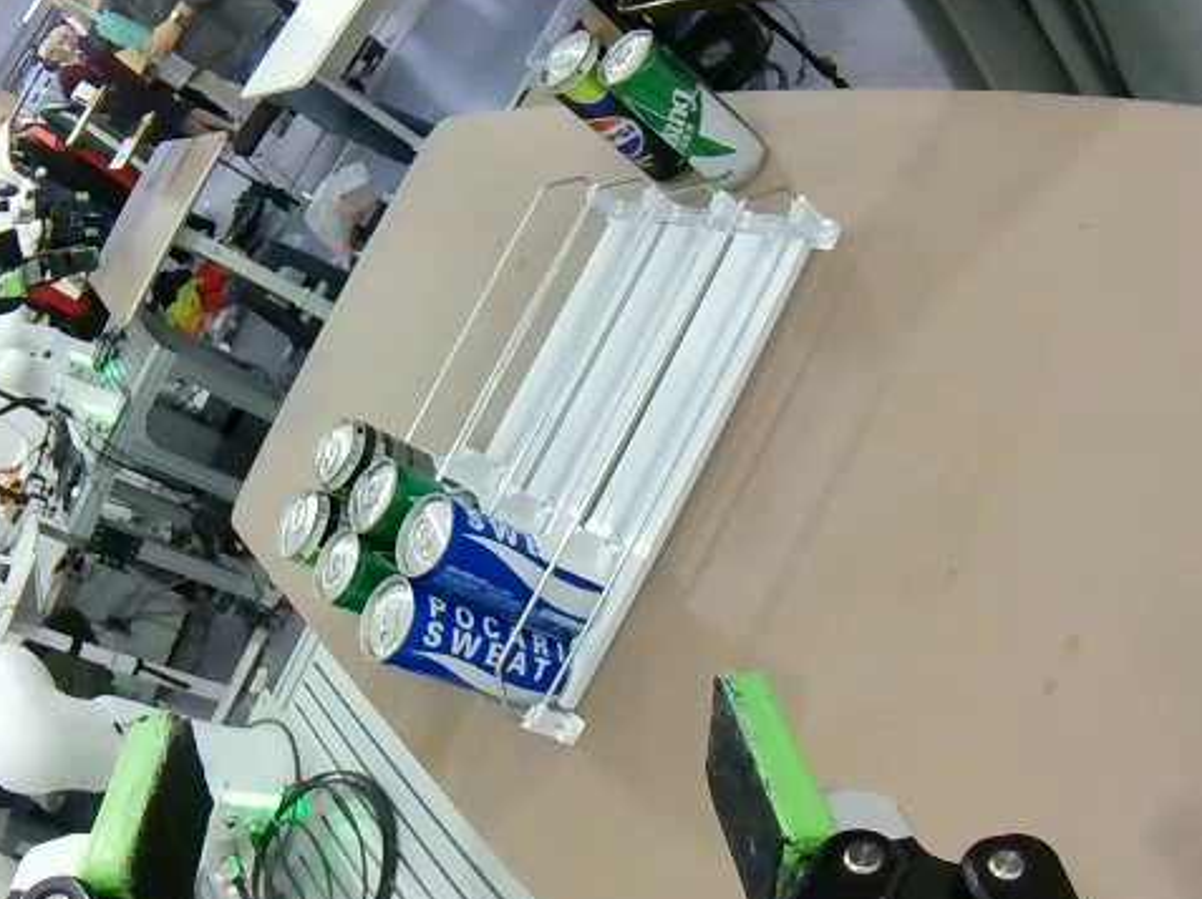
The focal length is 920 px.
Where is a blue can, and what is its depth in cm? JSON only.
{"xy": [419, 630], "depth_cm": 51.1}
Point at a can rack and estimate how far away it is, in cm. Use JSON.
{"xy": [626, 389], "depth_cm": 65.2}
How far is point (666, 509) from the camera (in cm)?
57.8
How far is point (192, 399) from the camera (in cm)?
306.7
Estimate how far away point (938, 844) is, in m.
0.372
